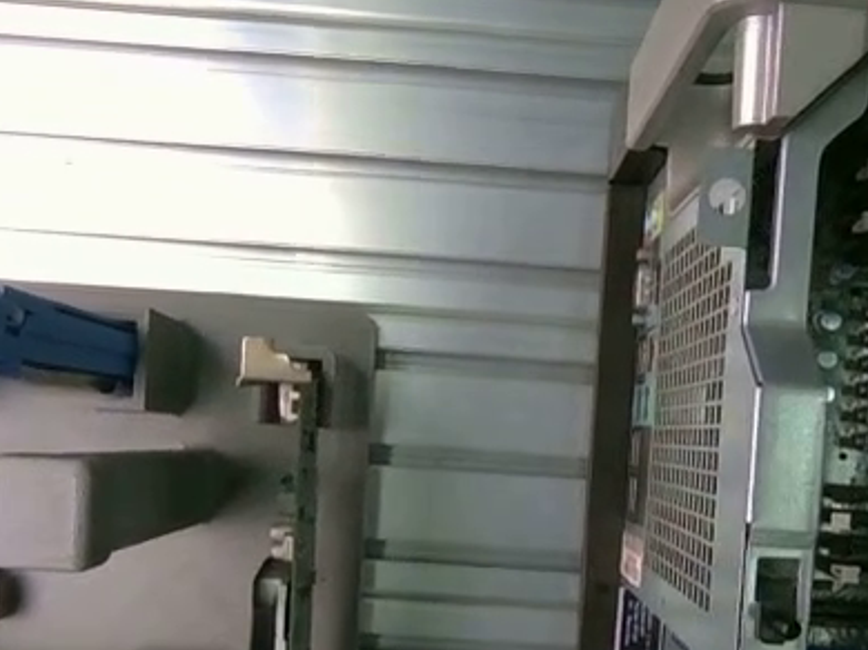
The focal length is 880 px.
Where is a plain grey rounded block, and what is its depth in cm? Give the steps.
Position in the image: (58, 510)
Edge pixels: (105, 452), (108, 557)
Size in the image = √((108 - 105)² + (557 - 452)²) = 105 px
True size ≈ 2.8 cm
Depth = focal length × true size / size in the image = 880 × 2.8 / 105 = 23.5 cm
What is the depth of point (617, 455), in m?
0.352
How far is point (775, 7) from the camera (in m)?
0.202
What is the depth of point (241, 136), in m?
0.364
